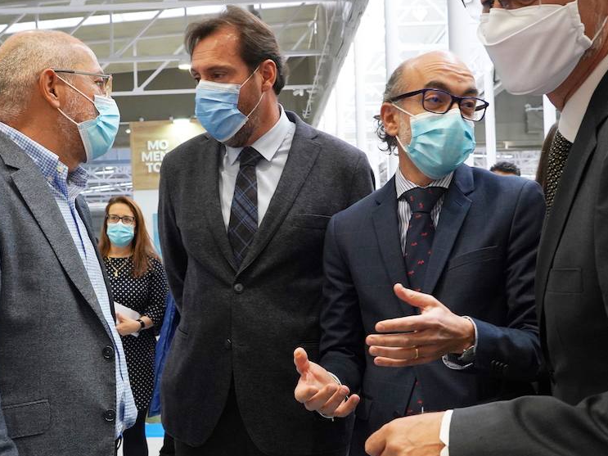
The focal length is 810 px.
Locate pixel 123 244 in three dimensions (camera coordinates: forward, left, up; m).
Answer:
(5.37, 1.21, -0.11)

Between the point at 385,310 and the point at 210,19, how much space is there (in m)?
1.15

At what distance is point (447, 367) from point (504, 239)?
36 cm

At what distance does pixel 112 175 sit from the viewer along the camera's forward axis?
28.0 metres

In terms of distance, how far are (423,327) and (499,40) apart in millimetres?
546

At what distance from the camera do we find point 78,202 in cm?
226

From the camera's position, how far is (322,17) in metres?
14.5

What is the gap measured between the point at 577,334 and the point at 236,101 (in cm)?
157

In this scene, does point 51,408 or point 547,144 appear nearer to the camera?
point 51,408

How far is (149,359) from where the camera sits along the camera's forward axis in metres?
5.01

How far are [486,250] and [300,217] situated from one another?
1.89 ft

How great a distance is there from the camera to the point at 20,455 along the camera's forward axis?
1728mm

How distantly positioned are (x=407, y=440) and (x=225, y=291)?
1241 mm

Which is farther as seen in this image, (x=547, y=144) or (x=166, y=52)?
(x=166, y=52)

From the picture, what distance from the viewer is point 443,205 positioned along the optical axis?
2.21 metres

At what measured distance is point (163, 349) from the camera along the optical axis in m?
3.87

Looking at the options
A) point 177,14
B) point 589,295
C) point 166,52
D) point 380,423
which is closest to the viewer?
point 589,295

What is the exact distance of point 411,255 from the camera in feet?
7.17

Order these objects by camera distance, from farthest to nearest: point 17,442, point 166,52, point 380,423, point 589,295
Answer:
point 166,52 > point 380,423 > point 17,442 > point 589,295

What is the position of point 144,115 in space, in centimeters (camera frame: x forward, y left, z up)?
(2002, 396, 278)

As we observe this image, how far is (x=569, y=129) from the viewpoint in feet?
4.83

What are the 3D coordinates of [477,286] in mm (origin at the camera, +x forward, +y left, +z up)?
(2056, -433, -147)

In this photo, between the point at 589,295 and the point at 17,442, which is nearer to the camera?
the point at 589,295
